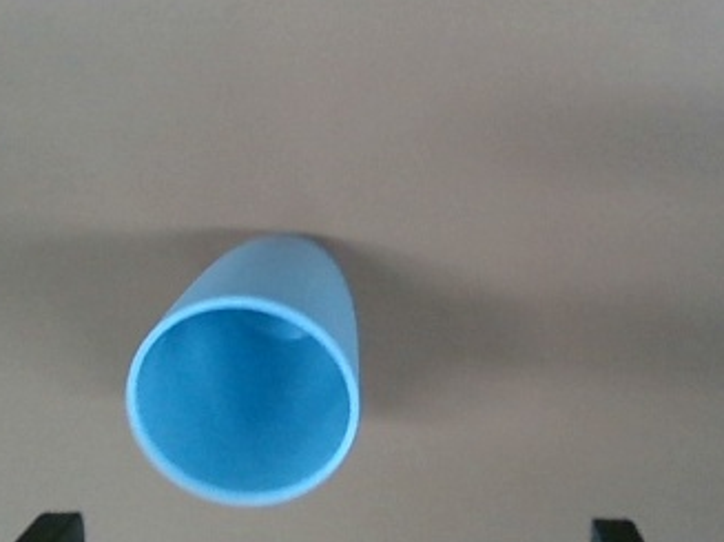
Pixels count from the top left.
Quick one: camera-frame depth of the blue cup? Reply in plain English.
It's about 356 mm away.
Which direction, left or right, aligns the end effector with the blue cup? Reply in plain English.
Left, that's it.
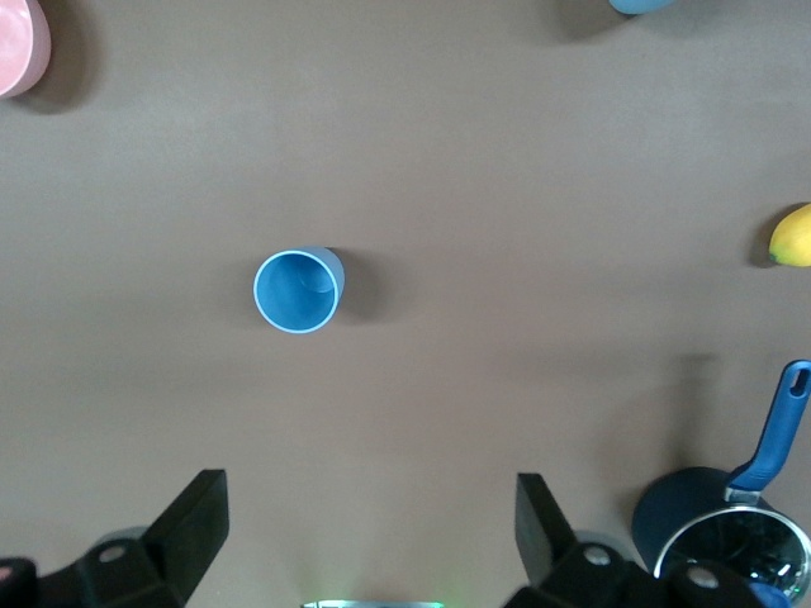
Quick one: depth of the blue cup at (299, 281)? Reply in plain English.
It's about 545 mm away.
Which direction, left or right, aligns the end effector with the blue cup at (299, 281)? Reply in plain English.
Left, that's it.
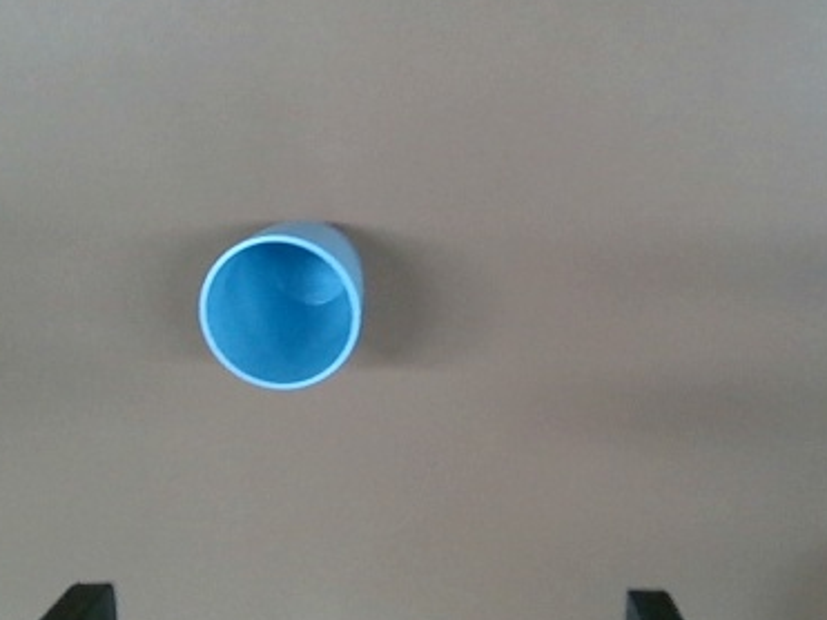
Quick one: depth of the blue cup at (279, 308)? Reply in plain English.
It's about 507 mm away.
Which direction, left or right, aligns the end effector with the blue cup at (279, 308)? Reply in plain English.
Left, that's it.
